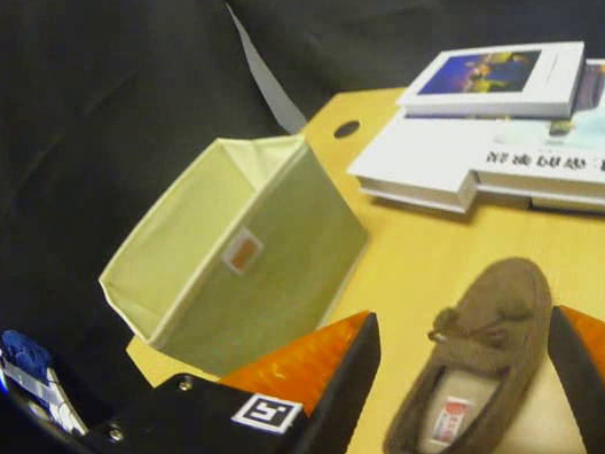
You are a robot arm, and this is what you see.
The range from the camera to the storage box near (238, 256) is 34 centimeters.
Between the surface at (542, 312) and the surface at (497, 261), the greater distance from the camera belongs to the surface at (497, 261).
The image puts the surface at (562, 343) at a depth of 11 centimeters.
Measured point to point, the surface at (496, 297) and the surface at (494, 244) are 8 centimeters apart.
